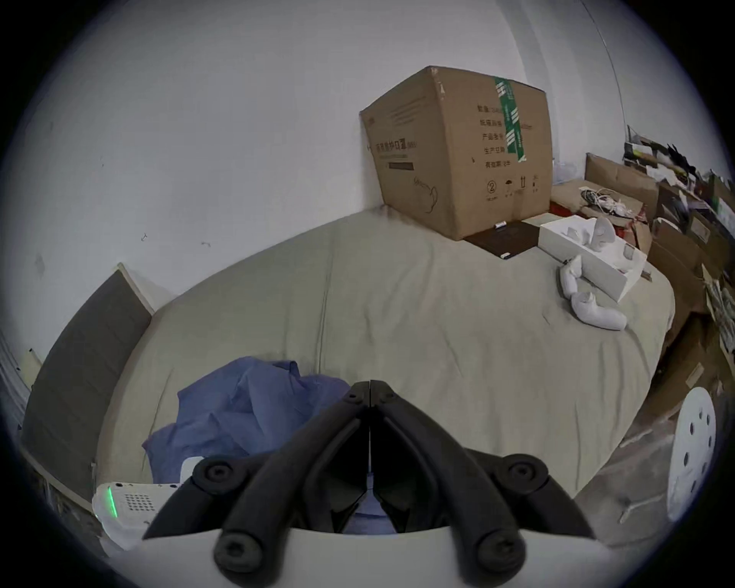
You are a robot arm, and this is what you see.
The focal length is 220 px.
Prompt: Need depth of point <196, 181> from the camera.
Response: Estimated at 0.707 m.

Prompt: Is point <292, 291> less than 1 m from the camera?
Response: Yep.

